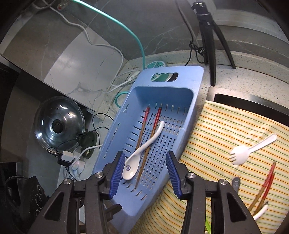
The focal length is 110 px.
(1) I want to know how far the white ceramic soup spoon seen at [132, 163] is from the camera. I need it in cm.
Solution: 27.2 centimeters
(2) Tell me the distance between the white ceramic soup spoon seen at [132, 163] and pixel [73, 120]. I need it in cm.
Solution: 42.7 centimeters
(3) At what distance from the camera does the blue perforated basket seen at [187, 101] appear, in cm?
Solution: 21.8 centimeters
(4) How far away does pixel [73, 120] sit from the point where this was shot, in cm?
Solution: 49.7 centimeters
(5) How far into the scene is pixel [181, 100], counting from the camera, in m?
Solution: 0.232 meters
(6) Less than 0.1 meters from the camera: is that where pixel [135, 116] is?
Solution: No
